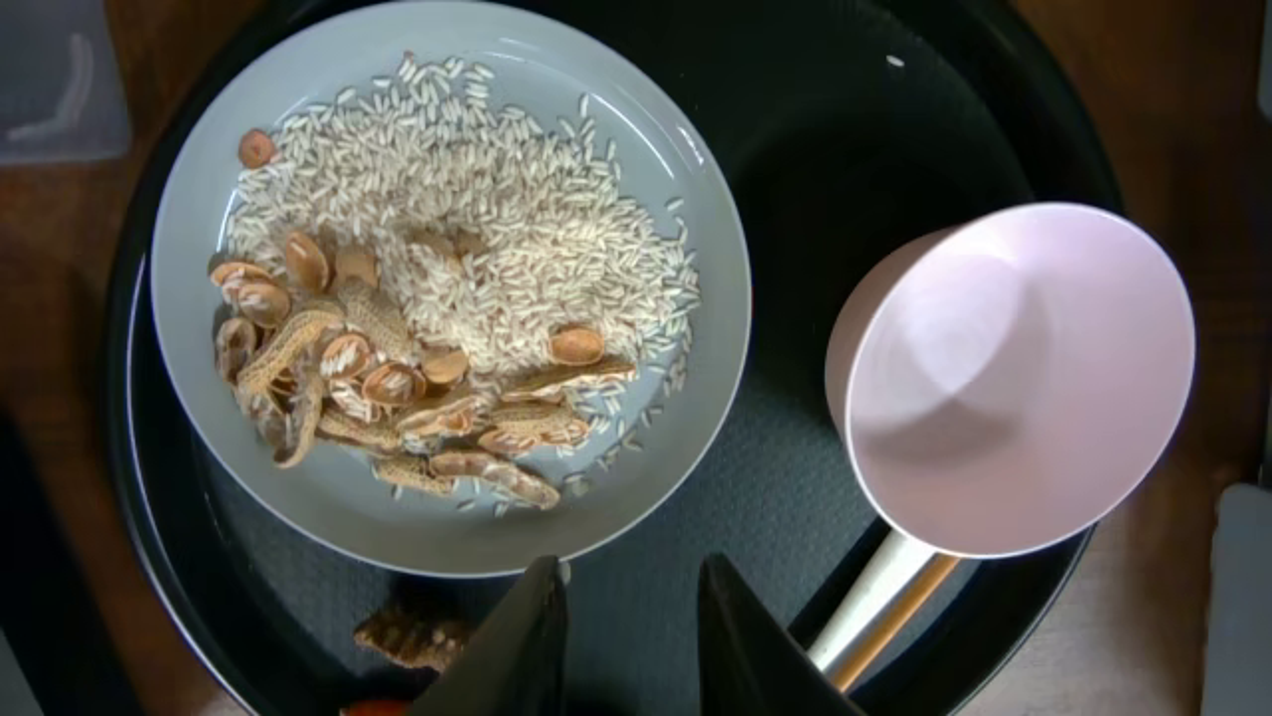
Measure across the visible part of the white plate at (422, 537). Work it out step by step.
Actual size ~ 18.5 cm
Edge pixels: (152, 289), (748, 289)
Size in the image = 748 - 152 = 596 px
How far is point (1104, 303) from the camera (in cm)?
22.6
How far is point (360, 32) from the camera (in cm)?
18.5
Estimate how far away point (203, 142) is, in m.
0.186
